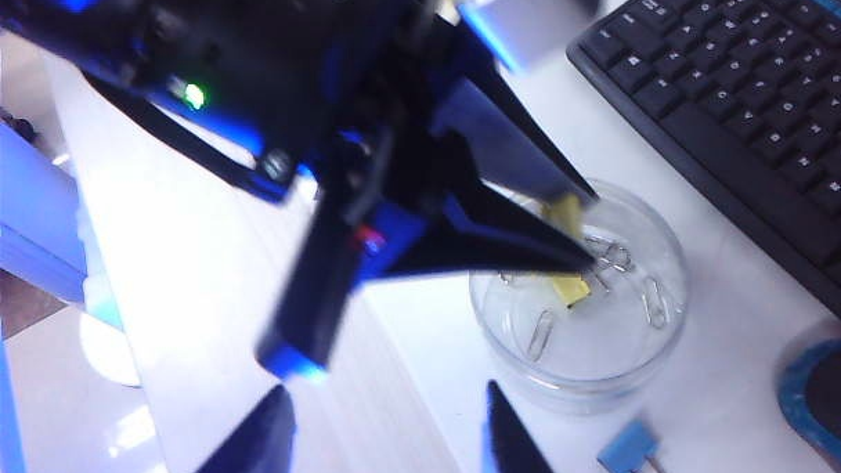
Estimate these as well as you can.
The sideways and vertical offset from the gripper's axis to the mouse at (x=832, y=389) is 0.171 m to the right and 0.150 m down.
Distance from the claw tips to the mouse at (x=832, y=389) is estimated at 0.256 m.
